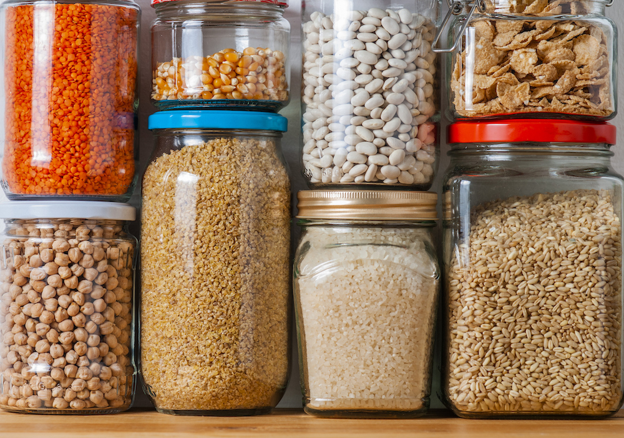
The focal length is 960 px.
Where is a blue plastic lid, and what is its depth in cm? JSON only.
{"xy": [216, 120], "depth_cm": 58.9}
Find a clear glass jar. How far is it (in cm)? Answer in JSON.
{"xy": [215, 262], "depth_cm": 58.1}
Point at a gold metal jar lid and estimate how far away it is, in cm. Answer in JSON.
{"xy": [367, 205], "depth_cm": 58.3}
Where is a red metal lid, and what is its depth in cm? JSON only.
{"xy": [531, 131], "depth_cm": 58.1}
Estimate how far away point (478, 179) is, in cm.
59.7
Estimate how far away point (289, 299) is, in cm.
61.4
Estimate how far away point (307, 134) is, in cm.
60.4
